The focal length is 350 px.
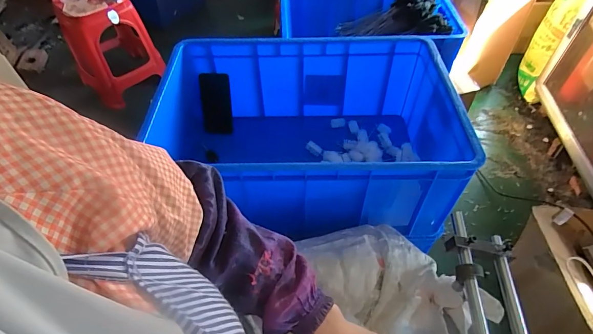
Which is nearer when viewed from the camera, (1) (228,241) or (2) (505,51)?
(1) (228,241)

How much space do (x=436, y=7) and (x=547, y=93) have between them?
0.699 m

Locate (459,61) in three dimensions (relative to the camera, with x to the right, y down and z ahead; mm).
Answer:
(709, -457, 1533)

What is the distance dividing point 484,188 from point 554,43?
0.836m

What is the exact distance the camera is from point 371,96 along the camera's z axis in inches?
38.80

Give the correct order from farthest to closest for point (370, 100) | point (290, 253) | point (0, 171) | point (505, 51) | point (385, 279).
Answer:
point (505, 51), point (370, 100), point (385, 279), point (290, 253), point (0, 171)

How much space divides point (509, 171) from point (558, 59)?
20.00 inches

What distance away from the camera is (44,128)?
20.7 cm

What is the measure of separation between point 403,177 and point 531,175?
1213 millimetres

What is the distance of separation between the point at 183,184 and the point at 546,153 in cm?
171.6

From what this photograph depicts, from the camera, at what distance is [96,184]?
205mm

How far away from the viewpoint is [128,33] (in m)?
2.099

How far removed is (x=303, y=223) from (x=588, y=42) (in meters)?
1.433

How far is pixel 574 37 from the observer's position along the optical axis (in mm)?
1396

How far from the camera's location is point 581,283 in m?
0.959

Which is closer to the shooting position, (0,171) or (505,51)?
(0,171)

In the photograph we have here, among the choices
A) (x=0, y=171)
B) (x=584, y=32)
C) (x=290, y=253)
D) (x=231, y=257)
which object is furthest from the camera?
(x=584, y=32)

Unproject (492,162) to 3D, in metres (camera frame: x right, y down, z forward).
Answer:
(0.878, -0.022, 1.577)

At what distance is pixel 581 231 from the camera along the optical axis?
1.115 metres

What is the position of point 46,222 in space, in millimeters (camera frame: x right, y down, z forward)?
(-130, 29, 183)

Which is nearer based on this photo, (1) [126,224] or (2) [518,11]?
(1) [126,224]

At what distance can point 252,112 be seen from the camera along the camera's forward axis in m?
1.033

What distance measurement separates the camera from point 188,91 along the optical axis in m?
0.967
